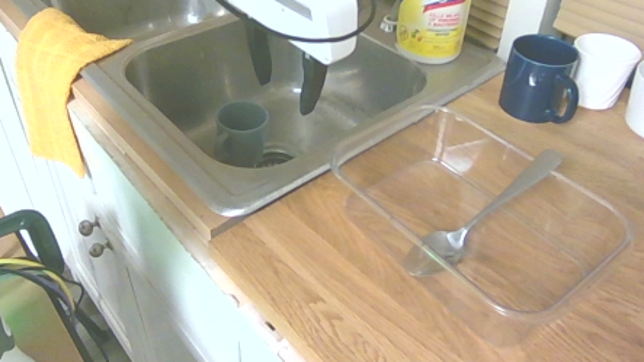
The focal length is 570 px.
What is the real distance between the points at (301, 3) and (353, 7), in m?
0.054
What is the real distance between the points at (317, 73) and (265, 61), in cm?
10.2
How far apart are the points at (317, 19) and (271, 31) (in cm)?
14.4
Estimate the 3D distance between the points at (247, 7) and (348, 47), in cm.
15.0
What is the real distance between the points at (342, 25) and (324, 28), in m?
0.019
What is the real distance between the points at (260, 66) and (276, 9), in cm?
11.0
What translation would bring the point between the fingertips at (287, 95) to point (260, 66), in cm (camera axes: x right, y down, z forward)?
-3.2, -3.6, 0.6
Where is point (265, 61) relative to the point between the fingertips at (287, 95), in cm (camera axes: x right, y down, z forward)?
-2.7, -4.2, 0.7
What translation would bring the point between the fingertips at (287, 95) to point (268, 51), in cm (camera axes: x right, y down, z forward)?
-2.3, -5.4, 0.2
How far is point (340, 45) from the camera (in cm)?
56.5
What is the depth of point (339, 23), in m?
0.553
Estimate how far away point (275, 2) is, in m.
0.610
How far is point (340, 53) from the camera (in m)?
0.570
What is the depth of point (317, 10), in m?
0.543
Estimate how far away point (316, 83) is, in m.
0.639
